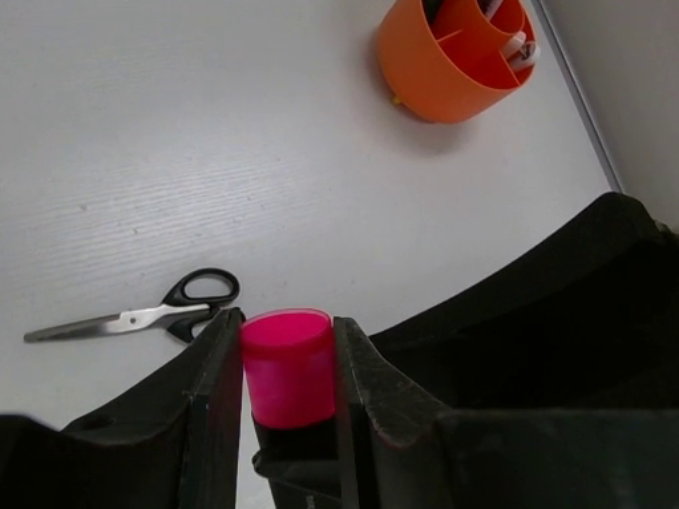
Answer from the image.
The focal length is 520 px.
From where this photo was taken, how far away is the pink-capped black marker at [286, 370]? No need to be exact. 136mm
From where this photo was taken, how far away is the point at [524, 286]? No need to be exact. 150mm
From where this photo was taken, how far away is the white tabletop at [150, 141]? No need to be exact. 420mm
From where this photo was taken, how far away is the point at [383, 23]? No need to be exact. 542mm
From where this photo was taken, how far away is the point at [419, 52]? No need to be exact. 494mm
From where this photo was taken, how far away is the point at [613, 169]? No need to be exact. 739mm
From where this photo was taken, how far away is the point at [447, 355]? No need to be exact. 160mm
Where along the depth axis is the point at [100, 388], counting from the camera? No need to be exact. 357mm
